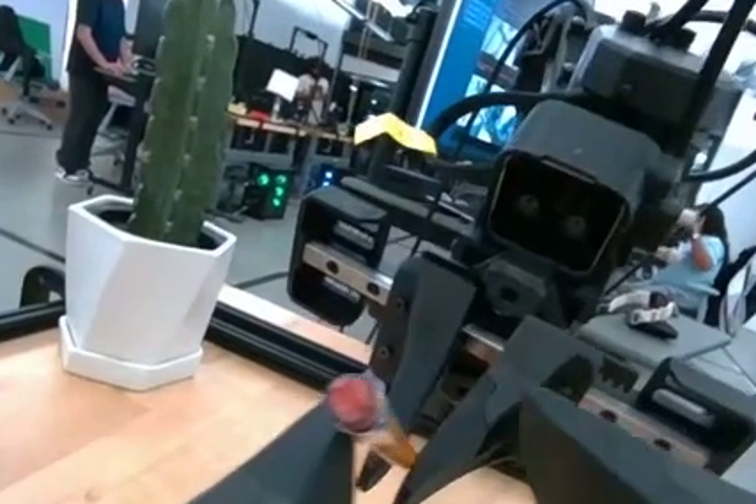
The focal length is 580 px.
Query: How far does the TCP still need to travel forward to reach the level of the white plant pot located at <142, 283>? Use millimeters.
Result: About 349 millimeters along the axis.
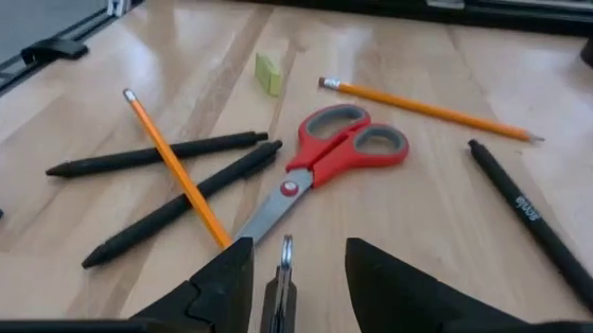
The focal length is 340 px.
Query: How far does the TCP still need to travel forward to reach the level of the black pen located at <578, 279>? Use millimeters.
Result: About 51 millimeters along the axis.
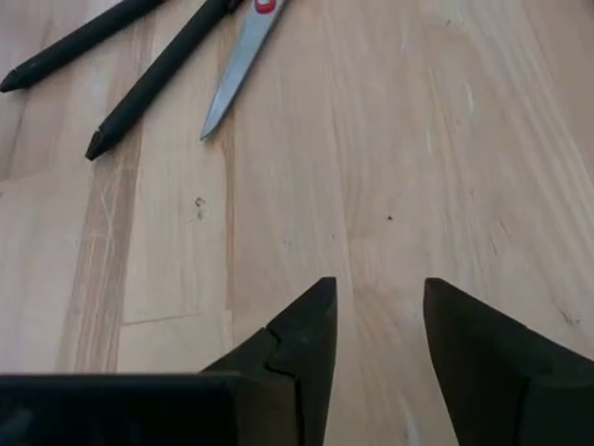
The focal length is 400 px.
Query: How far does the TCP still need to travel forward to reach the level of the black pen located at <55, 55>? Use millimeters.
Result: About 137 millimeters along the axis.
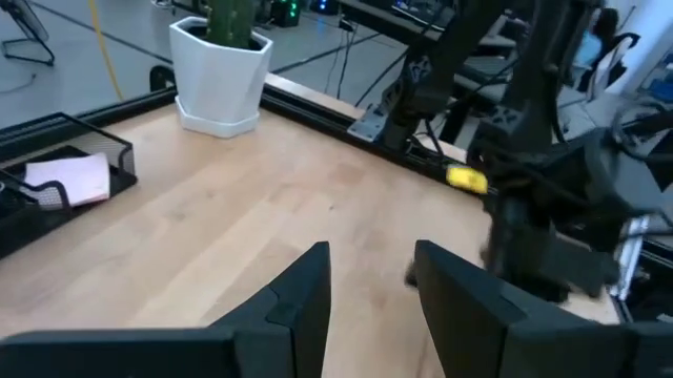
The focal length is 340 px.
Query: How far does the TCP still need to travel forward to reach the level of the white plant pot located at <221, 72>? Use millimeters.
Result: About 394 millimeters along the axis.
